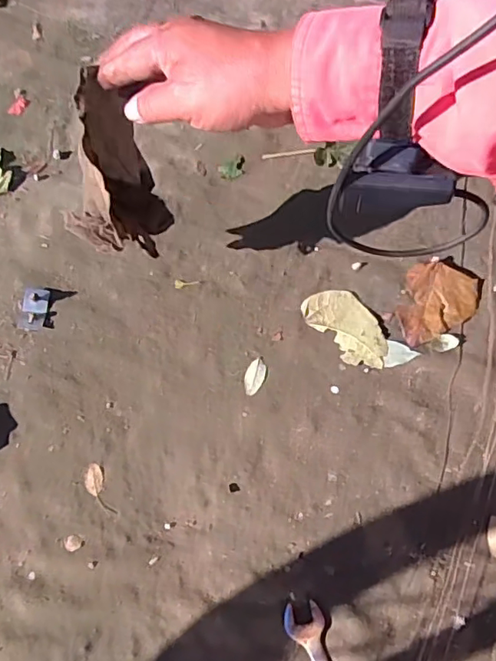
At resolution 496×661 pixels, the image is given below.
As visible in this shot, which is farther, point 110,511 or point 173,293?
point 173,293

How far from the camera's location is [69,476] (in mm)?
542

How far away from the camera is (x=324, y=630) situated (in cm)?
48.2

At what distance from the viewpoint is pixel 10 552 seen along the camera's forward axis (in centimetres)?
50.8

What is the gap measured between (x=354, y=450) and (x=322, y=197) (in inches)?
12.32

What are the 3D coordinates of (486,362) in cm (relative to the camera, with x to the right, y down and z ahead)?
(26.2, 3.5, 59.5)

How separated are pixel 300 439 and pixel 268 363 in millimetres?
90

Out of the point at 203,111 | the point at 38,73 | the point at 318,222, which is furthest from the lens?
the point at 38,73

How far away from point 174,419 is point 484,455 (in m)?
0.32

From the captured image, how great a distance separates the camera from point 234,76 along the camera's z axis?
334 millimetres

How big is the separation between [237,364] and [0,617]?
32.4 centimetres

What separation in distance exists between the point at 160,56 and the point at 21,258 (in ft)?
1.19

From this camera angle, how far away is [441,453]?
556 mm

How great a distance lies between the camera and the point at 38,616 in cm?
48.3

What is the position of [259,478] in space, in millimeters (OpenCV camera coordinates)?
(11, 150, 544)

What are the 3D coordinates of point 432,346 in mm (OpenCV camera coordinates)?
(205, 19, 602)

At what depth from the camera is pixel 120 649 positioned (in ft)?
1.56

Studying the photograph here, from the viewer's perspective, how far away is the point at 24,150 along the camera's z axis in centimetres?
71.1

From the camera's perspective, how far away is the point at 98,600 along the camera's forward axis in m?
0.49

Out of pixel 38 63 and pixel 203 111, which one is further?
pixel 38 63

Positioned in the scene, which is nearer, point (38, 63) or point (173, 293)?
point (173, 293)

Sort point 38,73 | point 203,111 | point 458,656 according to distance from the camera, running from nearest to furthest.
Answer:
point 203,111 < point 458,656 < point 38,73

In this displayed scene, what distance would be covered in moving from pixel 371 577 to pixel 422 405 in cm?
18.4
